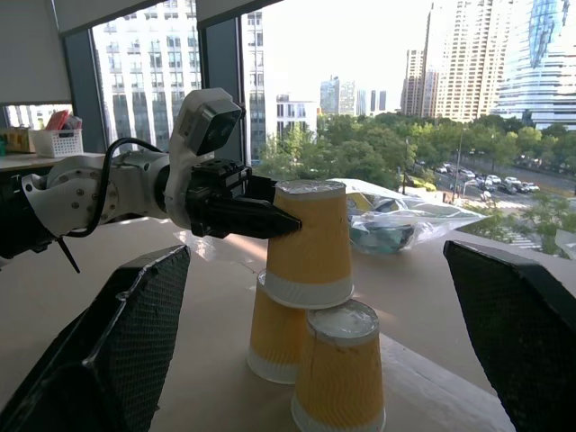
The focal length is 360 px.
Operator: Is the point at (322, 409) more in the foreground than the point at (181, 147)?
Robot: yep
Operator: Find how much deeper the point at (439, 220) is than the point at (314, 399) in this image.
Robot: 29.7 centimeters
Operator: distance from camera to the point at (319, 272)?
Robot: 26.4 centimeters
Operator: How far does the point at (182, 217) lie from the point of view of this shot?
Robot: 29.9 centimeters
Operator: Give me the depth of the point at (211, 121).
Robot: 27.3 centimeters
